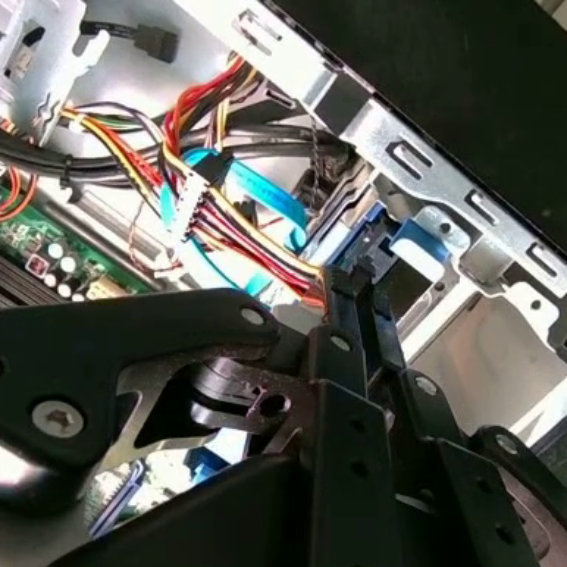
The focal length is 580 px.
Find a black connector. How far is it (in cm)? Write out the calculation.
Position in the image: (157, 43)
Edge pixels: (135, 33), (175, 50)
Size in the image = sqrt((175 - 135)**2 + (50 - 33)**2) = 43 px
Real size ~ 2.0 cm
Distance from the camera = focal length * real size / size in the image = 580 * 2.0 / 43 = 27.0 cm
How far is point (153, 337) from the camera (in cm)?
9.4
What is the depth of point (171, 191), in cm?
16.6
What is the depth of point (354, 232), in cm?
17.5
